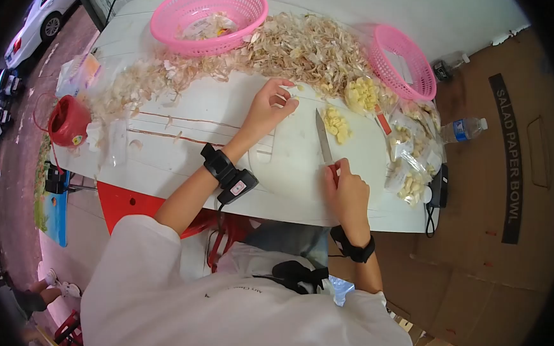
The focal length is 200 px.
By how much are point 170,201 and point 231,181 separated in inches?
4.22

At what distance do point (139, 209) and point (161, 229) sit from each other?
350 mm

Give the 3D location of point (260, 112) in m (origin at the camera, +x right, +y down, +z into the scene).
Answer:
(-0.026, -0.097, 0.306)

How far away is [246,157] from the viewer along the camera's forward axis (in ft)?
1.170

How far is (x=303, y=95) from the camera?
0.397 meters

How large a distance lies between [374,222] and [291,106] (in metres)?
0.309

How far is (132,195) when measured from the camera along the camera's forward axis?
1.620ft

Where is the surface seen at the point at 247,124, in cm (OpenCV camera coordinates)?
(-4.7, -7.8, 30.6)

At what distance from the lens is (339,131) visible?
39.3cm

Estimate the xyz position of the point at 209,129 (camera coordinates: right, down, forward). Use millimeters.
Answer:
(-128, -83, 349)

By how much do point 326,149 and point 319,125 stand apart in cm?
5.2

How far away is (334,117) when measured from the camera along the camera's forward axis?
388 mm

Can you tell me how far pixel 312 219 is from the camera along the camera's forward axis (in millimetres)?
363

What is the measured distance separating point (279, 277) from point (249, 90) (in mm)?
407

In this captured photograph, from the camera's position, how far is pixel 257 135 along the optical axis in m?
0.306

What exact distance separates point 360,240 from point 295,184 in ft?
0.518

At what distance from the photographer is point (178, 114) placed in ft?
1.111

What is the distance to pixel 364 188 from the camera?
1.048 feet
